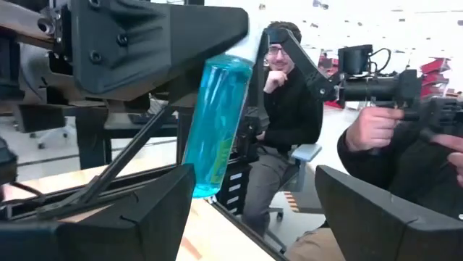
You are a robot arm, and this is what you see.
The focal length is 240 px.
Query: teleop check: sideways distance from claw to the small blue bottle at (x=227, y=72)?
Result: left: 0.5 in
